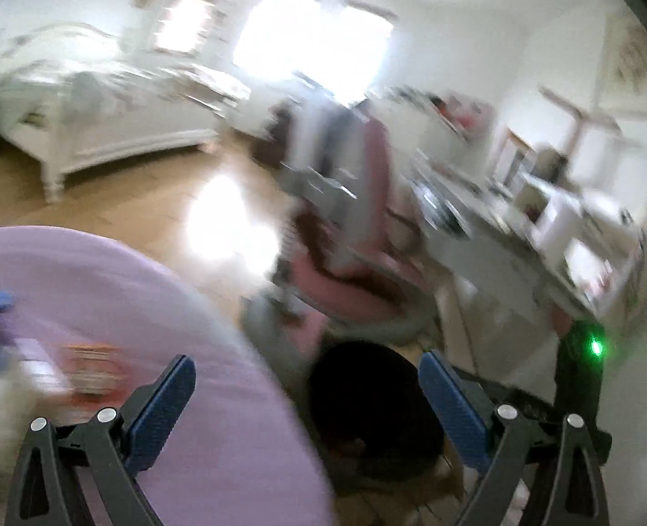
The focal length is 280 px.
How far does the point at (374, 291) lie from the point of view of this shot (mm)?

690 mm

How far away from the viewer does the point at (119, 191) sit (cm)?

132.0 cm

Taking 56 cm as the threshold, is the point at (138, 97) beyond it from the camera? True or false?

true

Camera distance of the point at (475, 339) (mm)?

983 mm

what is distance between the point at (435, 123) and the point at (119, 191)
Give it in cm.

230.8 cm

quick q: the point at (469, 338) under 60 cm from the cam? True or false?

false

